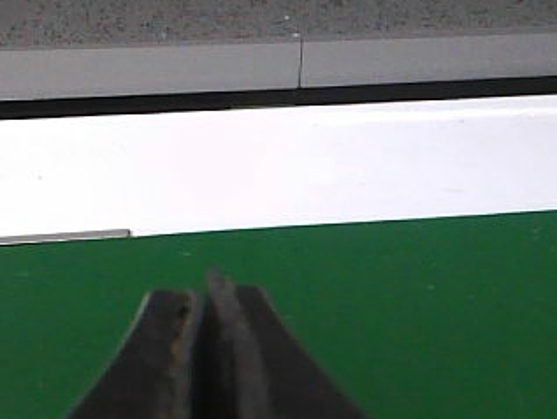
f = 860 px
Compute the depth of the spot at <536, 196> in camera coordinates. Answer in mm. roughly 527 mm
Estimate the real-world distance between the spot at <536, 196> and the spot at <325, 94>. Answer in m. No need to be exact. roughly 0.15 m
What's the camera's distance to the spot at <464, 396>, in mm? roughly 340 mm
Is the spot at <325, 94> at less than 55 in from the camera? yep
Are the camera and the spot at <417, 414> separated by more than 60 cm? nope
